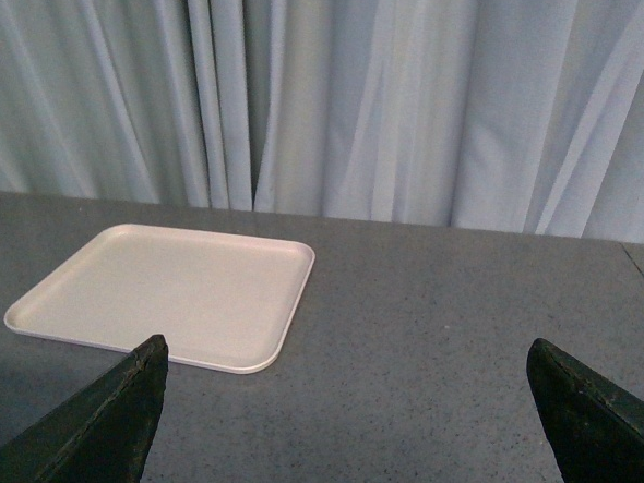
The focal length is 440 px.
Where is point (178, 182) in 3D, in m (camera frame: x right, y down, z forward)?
(-0.231, -0.095, 0.696)

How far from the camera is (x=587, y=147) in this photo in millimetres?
520

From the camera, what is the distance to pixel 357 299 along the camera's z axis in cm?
49.6

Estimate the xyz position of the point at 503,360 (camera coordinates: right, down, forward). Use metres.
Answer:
(0.174, 0.114, 0.415)

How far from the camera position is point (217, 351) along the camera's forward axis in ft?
1.39

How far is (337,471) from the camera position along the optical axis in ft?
1.05

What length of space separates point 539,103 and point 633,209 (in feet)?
0.66

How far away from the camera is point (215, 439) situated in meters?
0.34

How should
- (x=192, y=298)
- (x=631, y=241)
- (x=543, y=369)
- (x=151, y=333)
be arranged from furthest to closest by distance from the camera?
(x=631, y=241), (x=192, y=298), (x=151, y=333), (x=543, y=369)

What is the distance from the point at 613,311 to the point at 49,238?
2.398 feet

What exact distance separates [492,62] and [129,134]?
1.651 feet

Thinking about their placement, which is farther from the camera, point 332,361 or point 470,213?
point 470,213

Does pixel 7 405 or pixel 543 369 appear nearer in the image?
pixel 543 369

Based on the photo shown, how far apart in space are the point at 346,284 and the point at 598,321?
10.83 inches

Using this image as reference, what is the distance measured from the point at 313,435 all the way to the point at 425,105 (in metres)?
0.42

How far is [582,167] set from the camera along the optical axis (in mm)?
535

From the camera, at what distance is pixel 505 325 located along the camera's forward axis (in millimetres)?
458

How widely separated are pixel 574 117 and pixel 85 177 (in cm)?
71.8

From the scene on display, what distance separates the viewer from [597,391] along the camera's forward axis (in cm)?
7.9

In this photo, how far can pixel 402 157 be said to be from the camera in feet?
1.94

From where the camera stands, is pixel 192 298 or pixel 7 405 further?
pixel 192 298

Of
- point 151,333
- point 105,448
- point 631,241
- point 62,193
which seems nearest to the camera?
point 105,448

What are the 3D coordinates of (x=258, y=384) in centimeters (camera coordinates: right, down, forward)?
(-5.8, 12.9, 38.8)
